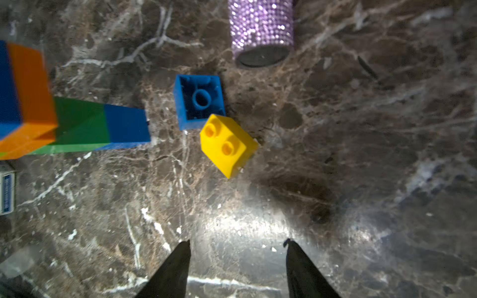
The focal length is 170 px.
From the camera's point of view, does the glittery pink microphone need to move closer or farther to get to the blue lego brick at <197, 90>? Farther
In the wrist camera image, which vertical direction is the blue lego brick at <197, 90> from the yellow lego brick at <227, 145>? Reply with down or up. Up
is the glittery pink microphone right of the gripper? Yes
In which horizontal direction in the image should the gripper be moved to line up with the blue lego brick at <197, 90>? Left
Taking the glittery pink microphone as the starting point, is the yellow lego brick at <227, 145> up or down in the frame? Down
